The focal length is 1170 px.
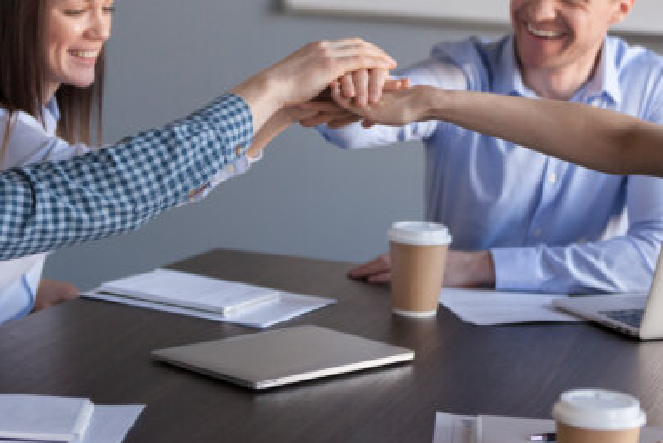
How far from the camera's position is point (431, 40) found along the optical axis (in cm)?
357

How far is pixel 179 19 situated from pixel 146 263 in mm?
840

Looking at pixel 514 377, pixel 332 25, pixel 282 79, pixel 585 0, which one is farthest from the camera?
pixel 332 25

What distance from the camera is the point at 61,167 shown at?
4.69 feet

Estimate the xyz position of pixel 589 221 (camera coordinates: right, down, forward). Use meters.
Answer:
(0.54, 0.00, 2.43)

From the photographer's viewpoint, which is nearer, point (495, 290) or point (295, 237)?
point (495, 290)

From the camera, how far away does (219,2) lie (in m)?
3.82

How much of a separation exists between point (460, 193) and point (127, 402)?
4.25 ft

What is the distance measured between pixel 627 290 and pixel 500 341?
486mm

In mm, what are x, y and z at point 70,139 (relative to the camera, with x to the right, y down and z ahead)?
(-537, -168, 2408)

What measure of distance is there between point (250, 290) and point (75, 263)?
7.63ft

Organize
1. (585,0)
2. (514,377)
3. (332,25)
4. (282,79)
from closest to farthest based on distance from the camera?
1. (514,377)
2. (282,79)
3. (585,0)
4. (332,25)

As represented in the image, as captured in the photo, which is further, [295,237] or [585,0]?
[295,237]

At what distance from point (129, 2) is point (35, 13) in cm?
179

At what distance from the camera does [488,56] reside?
102 inches

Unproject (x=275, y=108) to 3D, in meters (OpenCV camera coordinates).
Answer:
(-0.08, -0.17, 1.75)

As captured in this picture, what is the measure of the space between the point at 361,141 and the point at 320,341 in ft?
2.92

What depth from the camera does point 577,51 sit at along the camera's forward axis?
7.97 feet

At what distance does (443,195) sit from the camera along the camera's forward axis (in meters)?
2.55

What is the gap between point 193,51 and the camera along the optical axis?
12.7ft

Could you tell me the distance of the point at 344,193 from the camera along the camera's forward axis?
3.75 meters

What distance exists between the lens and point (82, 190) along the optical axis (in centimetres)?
142

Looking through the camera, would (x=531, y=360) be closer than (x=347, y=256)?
Yes
